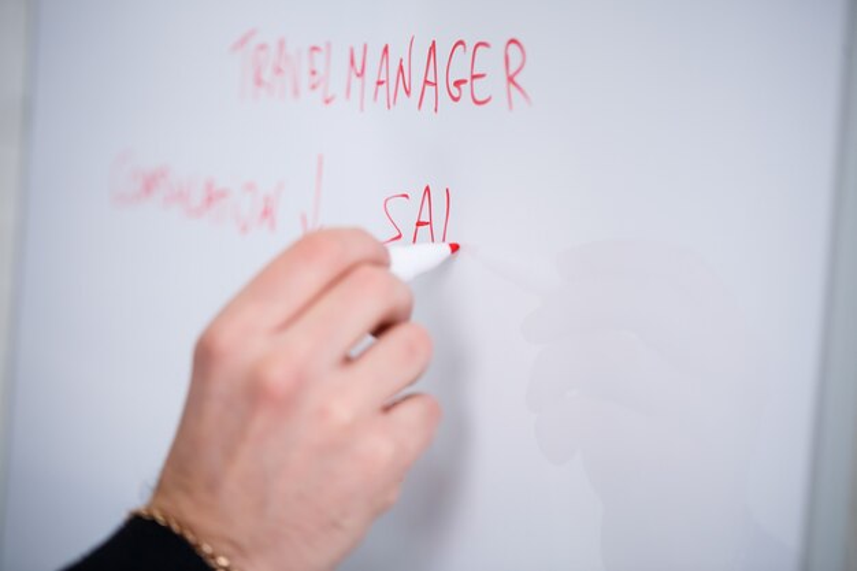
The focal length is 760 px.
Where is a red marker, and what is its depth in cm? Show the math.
Position in the image: (419, 258)
Endpoints: (390, 266), (459, 247)
Apparent size = sqrt((459 - 390)**2 + (266 - 247)**2) = 72 px
Real size ~ 2.8 cm
Depth = focal length * real size / apparent size = 760 * 2.8 / 72 = 29.6 cm
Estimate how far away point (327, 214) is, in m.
0.360
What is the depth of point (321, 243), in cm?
27.2
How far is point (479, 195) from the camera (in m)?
0.319
